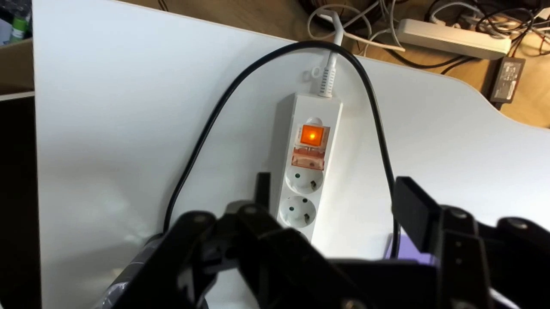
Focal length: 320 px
- pixel of the counter: (121, 138)
- point-to-point distance the spot at pixel (501, 207)–the spot at pixel (235, 126): 12.6 inches
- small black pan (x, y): no small black pan in view
